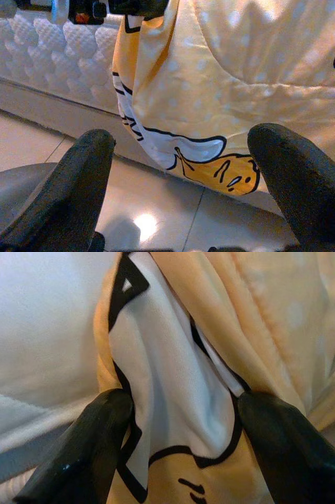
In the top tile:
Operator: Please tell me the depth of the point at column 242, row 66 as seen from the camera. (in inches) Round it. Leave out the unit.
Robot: 9
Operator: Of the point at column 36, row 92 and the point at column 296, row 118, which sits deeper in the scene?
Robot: point at column 36, row 92
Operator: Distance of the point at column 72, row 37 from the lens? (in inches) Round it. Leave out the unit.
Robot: 15
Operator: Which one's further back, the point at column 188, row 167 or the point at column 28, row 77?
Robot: point at column 28, row 77
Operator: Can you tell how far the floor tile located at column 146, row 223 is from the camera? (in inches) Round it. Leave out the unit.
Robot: 24
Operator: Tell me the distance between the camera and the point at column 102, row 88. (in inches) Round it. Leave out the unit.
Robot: 17
